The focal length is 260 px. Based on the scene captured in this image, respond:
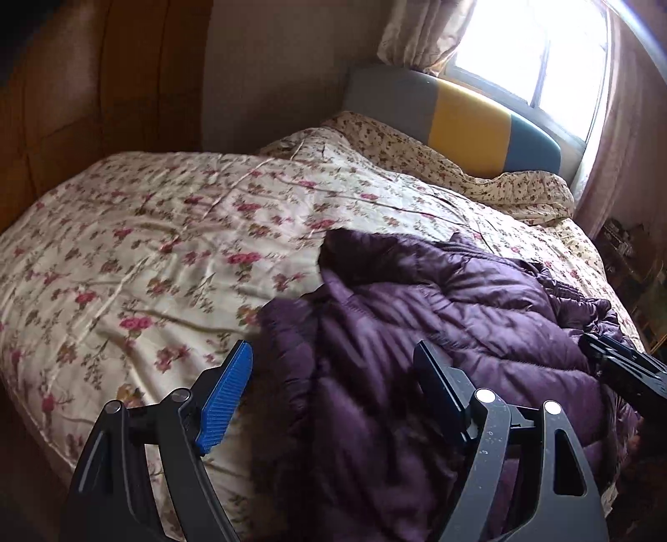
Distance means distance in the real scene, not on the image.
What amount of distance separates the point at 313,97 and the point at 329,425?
1.498 metres

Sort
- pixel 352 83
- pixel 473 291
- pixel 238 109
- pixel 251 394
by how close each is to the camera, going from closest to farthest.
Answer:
pixel 251 394 → pixel 473 291 → pixel 352 83 → pixel 238 109

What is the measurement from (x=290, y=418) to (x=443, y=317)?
0.340 feet

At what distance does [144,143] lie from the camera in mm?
927

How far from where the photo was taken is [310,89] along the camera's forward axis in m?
1.130

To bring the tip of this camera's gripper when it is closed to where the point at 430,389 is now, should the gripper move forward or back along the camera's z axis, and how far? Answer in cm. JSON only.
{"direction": "back", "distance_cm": 4.1}

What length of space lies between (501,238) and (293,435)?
1.607 ft

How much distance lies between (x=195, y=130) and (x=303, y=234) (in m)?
1.610

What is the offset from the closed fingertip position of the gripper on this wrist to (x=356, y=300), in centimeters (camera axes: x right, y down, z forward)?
(1.4, -2.2, 2.4)

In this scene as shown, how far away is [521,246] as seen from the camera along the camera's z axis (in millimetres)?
419

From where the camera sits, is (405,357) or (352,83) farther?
(352,83)

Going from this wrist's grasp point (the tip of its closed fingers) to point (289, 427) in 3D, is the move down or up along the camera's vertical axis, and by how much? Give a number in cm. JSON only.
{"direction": "down", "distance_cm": 3.9}

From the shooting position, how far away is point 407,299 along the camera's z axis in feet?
0.503

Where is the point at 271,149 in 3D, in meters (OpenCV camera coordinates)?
(-0.200, -0.417, 0.740)

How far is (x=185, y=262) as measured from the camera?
0.749 ft

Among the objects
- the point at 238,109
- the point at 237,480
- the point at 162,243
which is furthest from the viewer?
the point at 238,109

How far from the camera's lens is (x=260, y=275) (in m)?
0.230

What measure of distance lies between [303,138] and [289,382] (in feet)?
2.542

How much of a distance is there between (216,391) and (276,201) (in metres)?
0.307

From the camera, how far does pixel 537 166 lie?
2.861 ft

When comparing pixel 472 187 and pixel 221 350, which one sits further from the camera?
pixel 472 187

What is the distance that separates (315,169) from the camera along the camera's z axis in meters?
0.423

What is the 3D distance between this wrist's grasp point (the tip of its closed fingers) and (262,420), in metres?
0.069

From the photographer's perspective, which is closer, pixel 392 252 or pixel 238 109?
pixel 392 252

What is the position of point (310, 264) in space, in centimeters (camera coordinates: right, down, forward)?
(-2.2, -1.3, 25.2)

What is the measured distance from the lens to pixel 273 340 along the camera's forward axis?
0.144 metres

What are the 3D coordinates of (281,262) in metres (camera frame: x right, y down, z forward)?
(-0.051, -0.015, 0.249)
